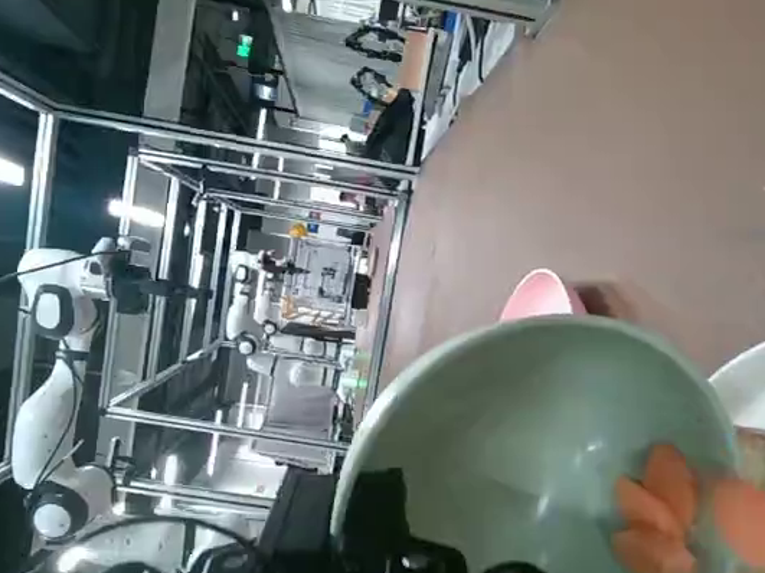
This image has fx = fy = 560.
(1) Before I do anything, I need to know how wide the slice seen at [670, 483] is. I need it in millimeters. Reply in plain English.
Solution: The slice seen at [670, 483] measures 13 mm across.
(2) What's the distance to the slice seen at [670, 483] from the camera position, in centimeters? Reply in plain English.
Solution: The z-distance from the camera to the slice seen at [670, 483] is 16.2 cm.
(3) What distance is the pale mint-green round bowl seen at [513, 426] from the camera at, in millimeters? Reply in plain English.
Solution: The z-distance from the camera to the pale mint-green round bowl seen at [513, 426] is 176 mm.
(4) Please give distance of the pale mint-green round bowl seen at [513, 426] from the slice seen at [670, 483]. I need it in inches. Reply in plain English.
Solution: The 3D distance between the pale mint-green round bowl seen at [513, 426] and the slice seen at [670, 483] comes to 1.9 in.
